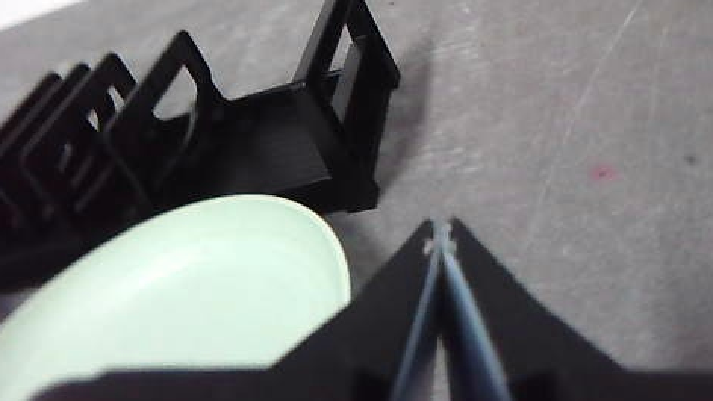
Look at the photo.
Relative to the gripper, the green plate near <220, 282> is on the left.
Ignoring sideways offset, the green plate near <220, 282> is ahead of the fingertips along the gripper's pointing direction by 155 millimetres.
To line up on the green plate near <220, 282>, the camera view shows the gripper should go down.
